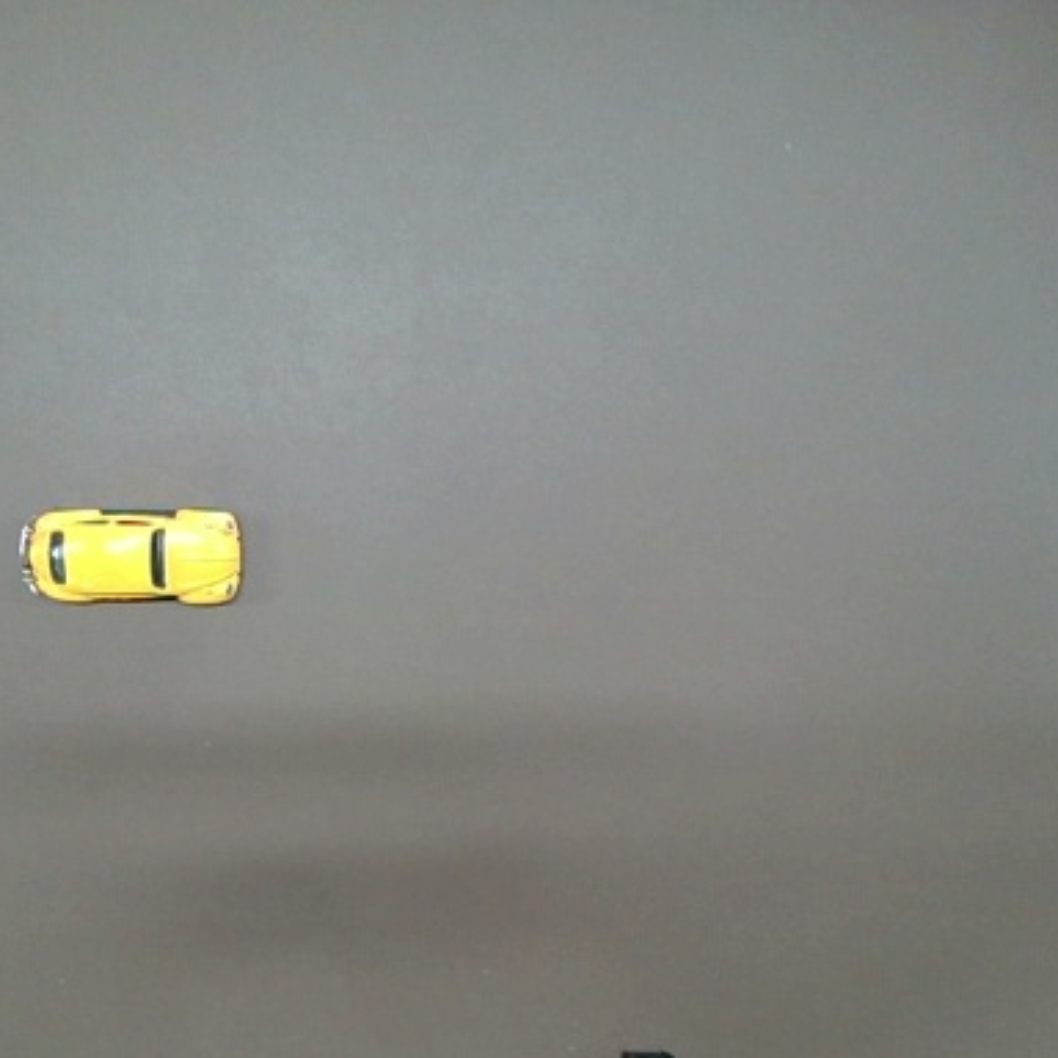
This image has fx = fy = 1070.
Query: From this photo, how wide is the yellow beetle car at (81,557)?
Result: 4.4 cm
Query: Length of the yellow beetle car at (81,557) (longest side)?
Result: 11.1 cm
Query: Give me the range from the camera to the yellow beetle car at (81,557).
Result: 52.3 cm
